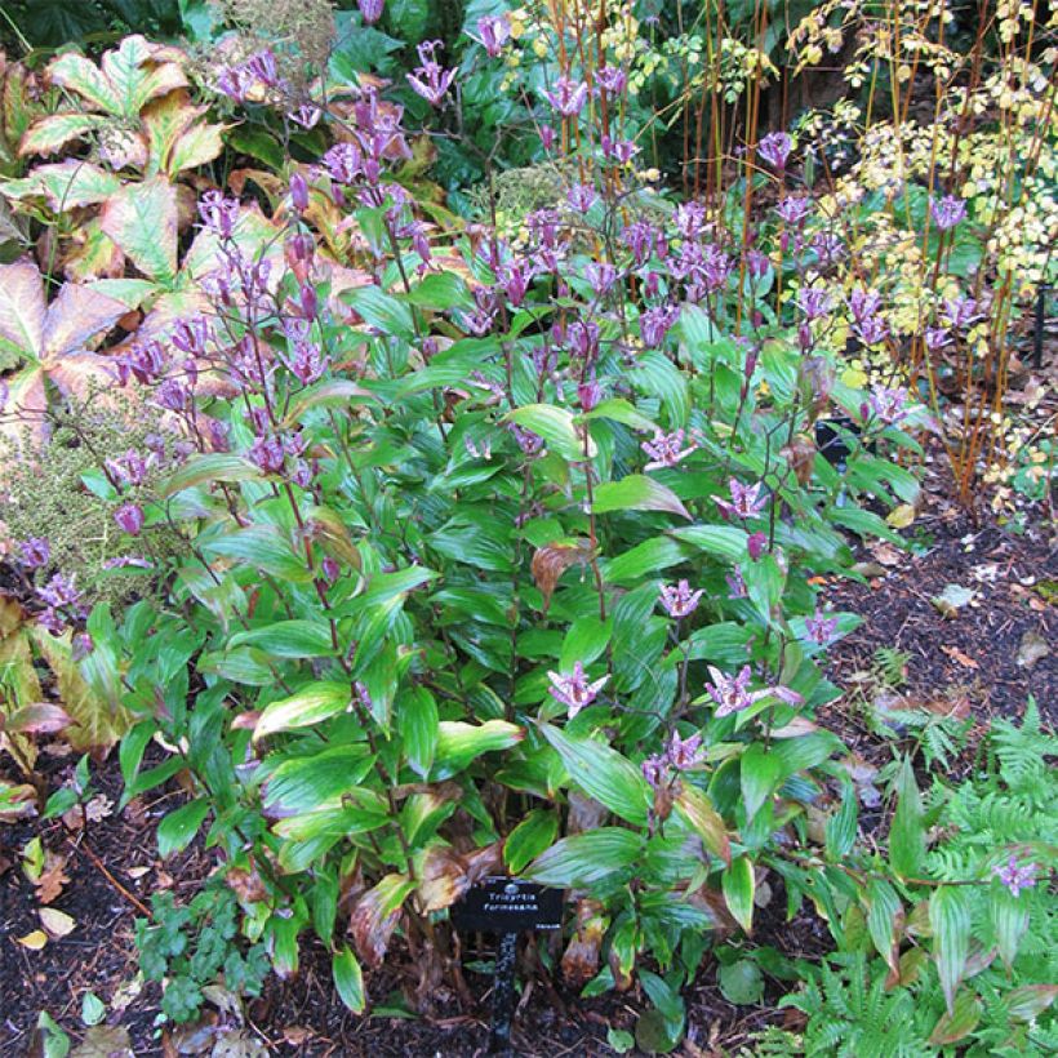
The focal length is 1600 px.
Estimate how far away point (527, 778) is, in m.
1.663
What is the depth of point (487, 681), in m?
1.736
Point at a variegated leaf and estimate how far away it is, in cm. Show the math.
Pixel: (146, 226)
Endpoints: (133, 183), (163, 284)
Size in pixels = sqrt((163 - 133)^2 + (284 - 183)^2) = 105 px
Physical size: about 17.3 cm
Distance = focal length * physical size / size in pixels = 1600 * 17.3 / 105 = 263.6 cm
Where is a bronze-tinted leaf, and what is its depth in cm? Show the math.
Pixel: (585, 945)
Endpoints: (574, 987), (595, 901)
Size in pixels = sqrt((595 - 574)^2 + (987 - 901)^2) = 89 px
Physical size: about 9.4 cm
Distance = focal length * physical size / size in pixels = 1600 * 9.4 / 89 = 169.0 cm
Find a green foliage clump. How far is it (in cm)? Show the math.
Pixel: (198, 950)
Endpoints: (137, 919), (261, 987)
Size in pixels = sqrt((261 - 137)^2 + (987 - 919)^2) = 141 px
Physical size: about 16.6 cm
Distance = focal length * physical size / size in pixels = 1600 * 16.6 / 141 = 188.4 cm
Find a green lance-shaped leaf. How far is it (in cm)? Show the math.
Pixel: (950, 937)
Endpoints: (950, 885), (951, 1013)
Size in pixels = sqrt((951 - 950)^2 + (1013 - 885)^2) = 128 px
Physical size: about 12.0 cm
Distance = focal length * physical size / size in pixels = 1600 * 12.0 / 128 = 150.0 cm
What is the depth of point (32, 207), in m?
2.890
